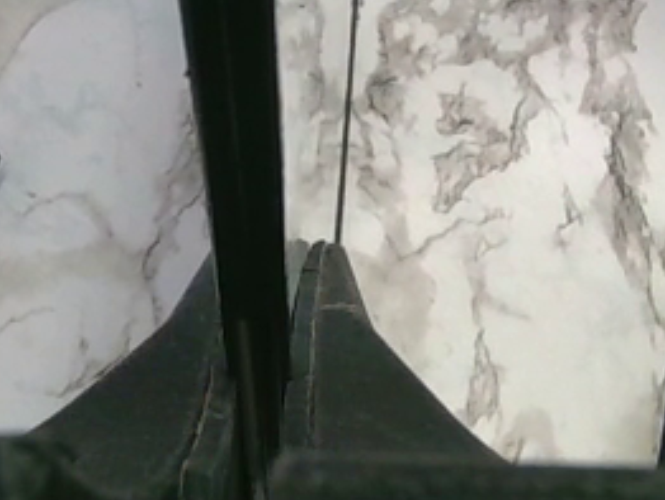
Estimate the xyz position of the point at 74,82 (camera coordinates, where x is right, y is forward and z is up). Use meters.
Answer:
(-0.091, 0.347, 0.059)

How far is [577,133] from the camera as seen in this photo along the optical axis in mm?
457

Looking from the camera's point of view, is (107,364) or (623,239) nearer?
(107,364)

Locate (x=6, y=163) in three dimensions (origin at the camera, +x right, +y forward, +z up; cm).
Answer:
(-10.6, 32.0, 2.8)

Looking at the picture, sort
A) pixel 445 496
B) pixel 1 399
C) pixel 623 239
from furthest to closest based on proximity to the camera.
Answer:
pixel 623 239 → pixel 1 399 → pixel 445 496

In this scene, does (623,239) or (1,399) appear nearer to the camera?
(1,399)

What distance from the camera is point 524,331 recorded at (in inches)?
15.04

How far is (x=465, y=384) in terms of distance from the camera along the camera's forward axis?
35.7 centimetres

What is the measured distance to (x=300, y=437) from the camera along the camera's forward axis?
0.264ft

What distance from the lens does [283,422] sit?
0.280 feet

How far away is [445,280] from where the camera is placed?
1.236ft

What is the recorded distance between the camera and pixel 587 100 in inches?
18.63

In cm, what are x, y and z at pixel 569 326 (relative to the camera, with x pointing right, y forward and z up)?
(9.3, 39.5, -2.9)

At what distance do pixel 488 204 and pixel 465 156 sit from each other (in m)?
0.023

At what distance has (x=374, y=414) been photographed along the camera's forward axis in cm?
8.5

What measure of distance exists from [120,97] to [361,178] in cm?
9.7

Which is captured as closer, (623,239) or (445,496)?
(445,496)

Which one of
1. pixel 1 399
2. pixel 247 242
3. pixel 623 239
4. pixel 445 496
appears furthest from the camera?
pixel 623 239

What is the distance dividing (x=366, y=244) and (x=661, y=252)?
0.151 meters

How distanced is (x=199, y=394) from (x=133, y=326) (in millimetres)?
228

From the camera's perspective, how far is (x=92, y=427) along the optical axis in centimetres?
8.1

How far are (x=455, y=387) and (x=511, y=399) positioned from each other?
2.3 centimetres

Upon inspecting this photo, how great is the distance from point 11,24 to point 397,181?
156 mm
